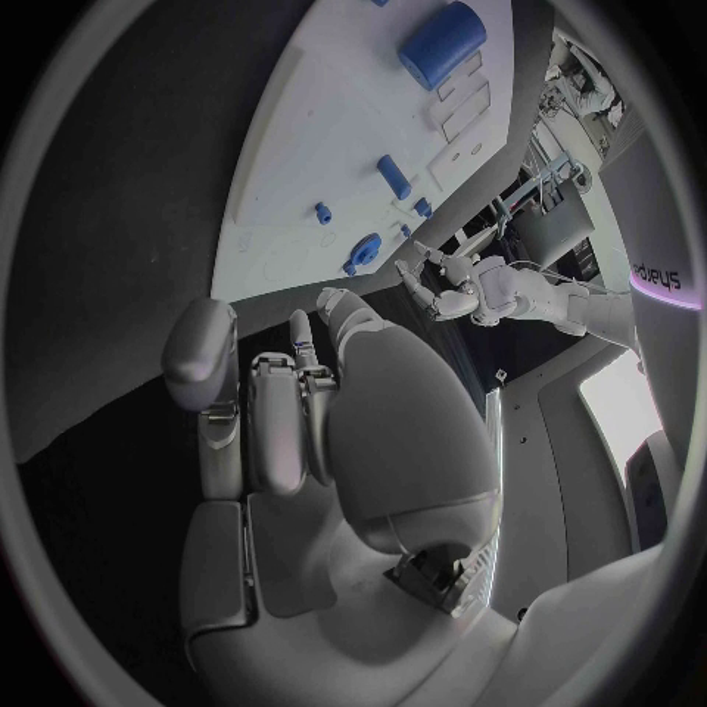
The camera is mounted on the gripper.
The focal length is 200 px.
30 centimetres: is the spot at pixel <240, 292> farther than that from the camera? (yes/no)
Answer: no
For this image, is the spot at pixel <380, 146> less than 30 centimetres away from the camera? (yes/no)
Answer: yes
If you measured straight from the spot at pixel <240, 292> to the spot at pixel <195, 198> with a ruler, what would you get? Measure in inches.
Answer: 4.7 inches
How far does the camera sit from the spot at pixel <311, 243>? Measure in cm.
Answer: 22.7 centimetres
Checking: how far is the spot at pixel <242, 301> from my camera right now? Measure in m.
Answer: 0.239 metres
